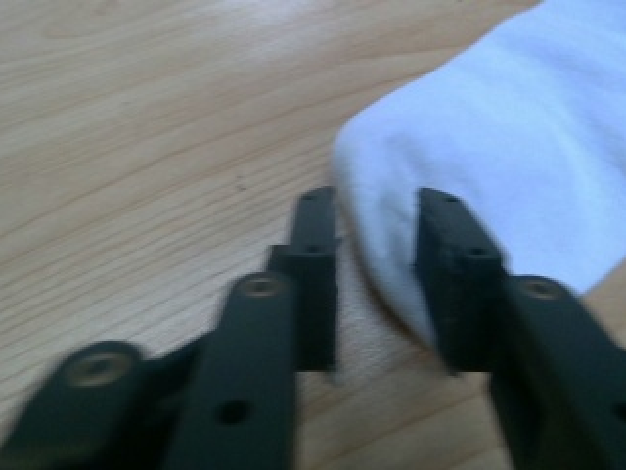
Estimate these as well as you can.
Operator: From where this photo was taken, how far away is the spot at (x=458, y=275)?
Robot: 7.6 cm.
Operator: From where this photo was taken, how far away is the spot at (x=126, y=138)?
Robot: 14.0 cm.
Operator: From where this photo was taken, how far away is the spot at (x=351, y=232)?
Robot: 11.1 cm.
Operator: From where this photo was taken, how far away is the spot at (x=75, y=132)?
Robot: 14.1 cm.
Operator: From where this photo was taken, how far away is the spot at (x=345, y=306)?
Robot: 11.4 cm.
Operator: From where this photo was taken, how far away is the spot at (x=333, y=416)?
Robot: 10.7 cm.
